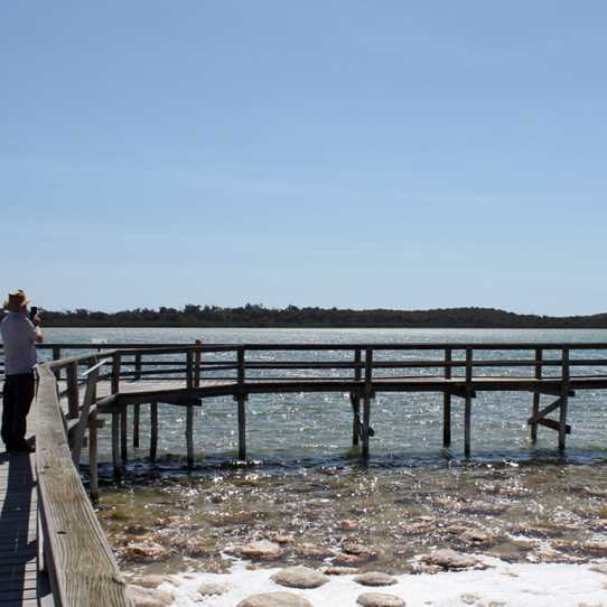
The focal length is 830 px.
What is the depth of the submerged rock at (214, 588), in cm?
959.4
